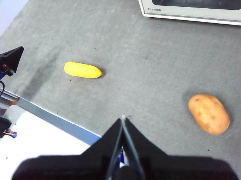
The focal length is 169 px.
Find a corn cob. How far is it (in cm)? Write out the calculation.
Location: (82, 70)
Opposite edges: (63, 67), (102, 74)
Size in pixels = √((102 - 63)² + (74 - 67)²) = 40 px
Actual size ≈ 12.8 cm
Distance = focal length × actual size / size in pixels = 169 × 12.8 / 40 = 54.1 cm
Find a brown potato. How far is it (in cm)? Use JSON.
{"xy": [209, 113], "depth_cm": 33.6}
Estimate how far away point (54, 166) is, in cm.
5.3
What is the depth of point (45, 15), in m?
0.763
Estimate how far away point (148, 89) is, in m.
0.460
